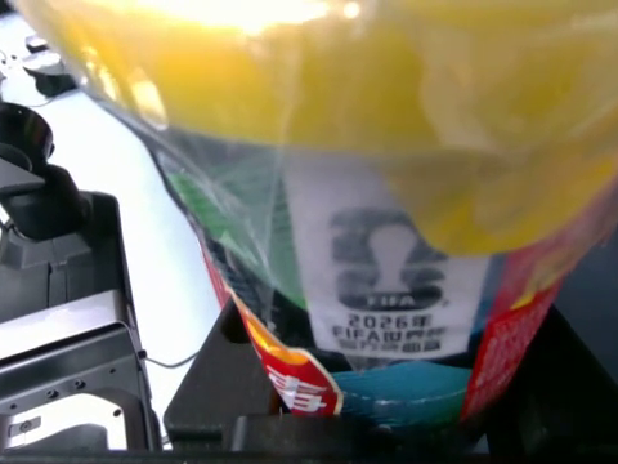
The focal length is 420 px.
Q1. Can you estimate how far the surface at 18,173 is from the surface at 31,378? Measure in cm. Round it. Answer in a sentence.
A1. Measured in 3D, the distance from the surface at 31,378 to the surface at 18,173 is 23 centimetres.

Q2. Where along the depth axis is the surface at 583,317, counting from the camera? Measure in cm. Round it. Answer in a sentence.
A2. The camera sees the surface at 583,317 at a depth of 28 centimetres.

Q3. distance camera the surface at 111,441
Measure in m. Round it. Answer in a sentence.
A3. The surface at 111,441 has a depth from the camera of 0.39 metres.

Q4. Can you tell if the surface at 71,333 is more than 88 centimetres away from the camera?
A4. no

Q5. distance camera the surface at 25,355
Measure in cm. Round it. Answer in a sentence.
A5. The range from the camera to the surface at 25,355 is 46 centimetres.

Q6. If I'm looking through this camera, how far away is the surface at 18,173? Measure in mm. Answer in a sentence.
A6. From where the picture was taken, the surface at 18,173 is about 507 millimetres away.

